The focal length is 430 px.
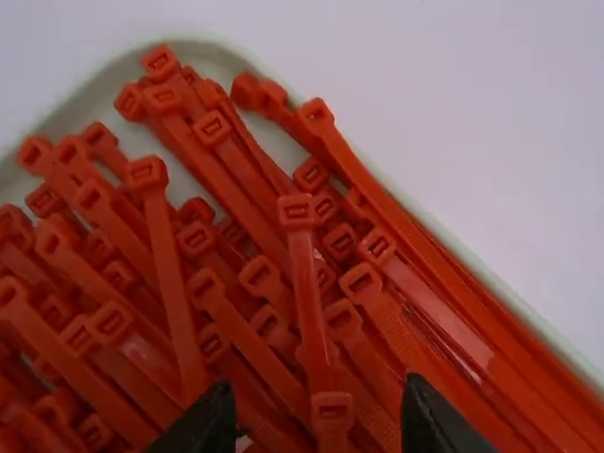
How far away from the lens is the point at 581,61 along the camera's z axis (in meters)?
0.14

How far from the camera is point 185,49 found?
0.433 feet

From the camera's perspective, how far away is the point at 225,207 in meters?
0.12

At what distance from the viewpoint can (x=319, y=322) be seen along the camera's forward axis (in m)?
0.10

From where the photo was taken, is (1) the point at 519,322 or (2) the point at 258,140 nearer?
(1) the point at 519,322

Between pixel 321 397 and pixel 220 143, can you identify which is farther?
pixel 220 143

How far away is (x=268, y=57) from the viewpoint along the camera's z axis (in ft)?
0.47

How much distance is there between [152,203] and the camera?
0.371ft

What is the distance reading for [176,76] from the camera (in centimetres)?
12.9

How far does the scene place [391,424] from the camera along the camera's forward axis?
10.1cm

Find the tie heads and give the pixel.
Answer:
(295, 212)

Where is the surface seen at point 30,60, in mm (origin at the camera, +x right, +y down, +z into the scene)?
(-89, -55, 145)

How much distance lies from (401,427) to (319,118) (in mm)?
80

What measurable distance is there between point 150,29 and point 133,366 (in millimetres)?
109

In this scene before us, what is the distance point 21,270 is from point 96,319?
3.6cm

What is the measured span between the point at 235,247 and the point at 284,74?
6.1cm

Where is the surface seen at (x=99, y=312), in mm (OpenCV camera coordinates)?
(-47, 20, 100)
